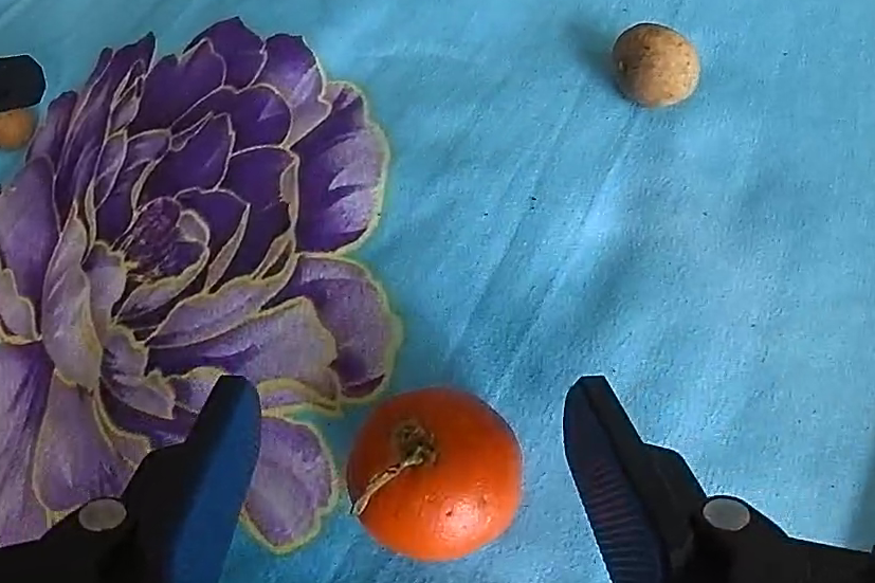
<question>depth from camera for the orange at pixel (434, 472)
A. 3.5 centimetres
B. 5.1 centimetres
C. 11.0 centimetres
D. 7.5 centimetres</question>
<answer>C.</answer>
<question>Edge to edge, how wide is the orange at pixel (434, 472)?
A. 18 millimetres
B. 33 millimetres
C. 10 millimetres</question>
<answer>B.</answer>
